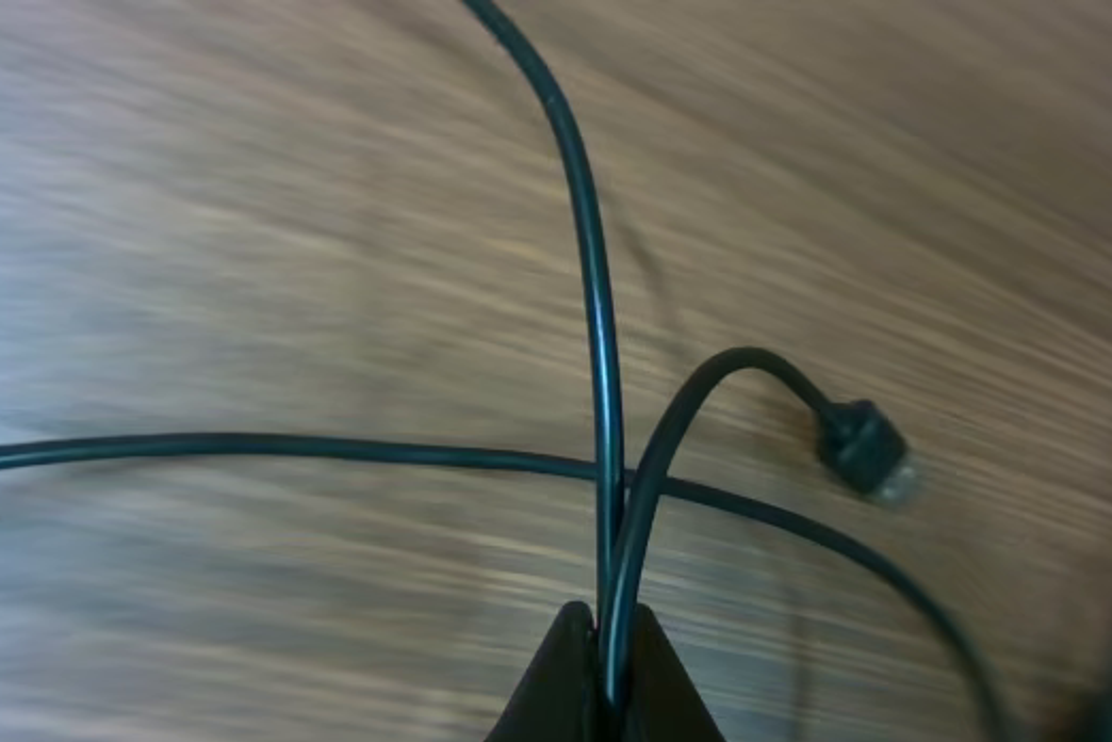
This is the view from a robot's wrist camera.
The small connector located at (863, 448): how wide? (in cm) Answer in JSON. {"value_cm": 1.7}
What's the camera depth reading for the small connector located at (863, 448)? (in cm) Answer in JSON. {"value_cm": 15.5}
